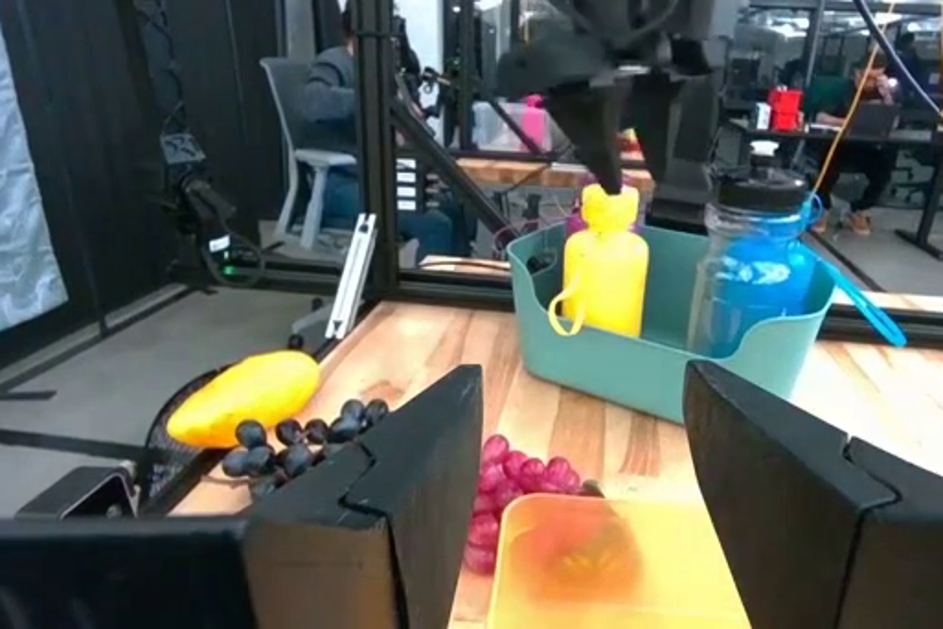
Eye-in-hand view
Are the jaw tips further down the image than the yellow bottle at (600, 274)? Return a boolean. true
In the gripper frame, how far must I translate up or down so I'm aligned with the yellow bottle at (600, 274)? 4.2 in down
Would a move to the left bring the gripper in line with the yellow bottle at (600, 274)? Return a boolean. false
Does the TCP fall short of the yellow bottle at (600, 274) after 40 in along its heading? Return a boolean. false
